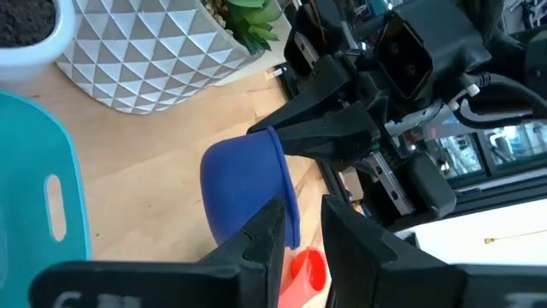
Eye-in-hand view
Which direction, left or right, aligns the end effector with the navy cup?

Left

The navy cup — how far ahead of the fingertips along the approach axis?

3.8 cm

